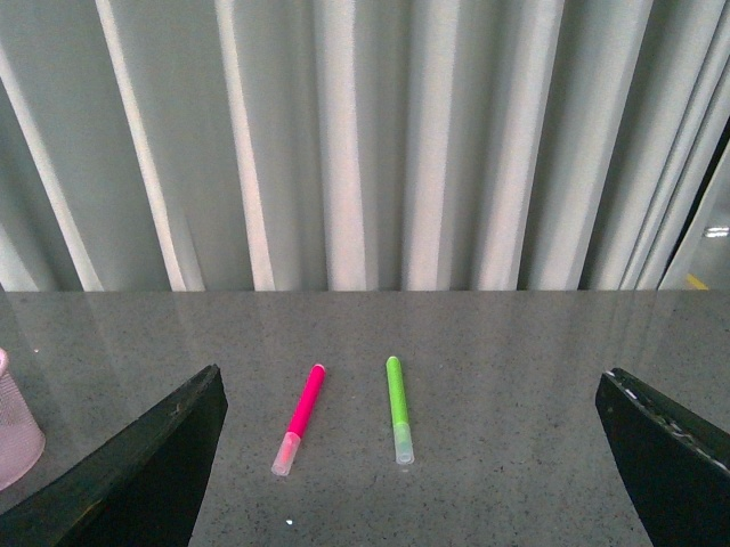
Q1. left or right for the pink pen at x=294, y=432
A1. left

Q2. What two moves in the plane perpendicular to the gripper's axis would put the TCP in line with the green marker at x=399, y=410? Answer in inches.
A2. right: 1.0 inches / down: 10.4 inches

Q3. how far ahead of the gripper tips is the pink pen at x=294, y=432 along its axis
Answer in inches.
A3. 8.5 inches

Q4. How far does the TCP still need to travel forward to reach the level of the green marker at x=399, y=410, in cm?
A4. 24.3 centimetres

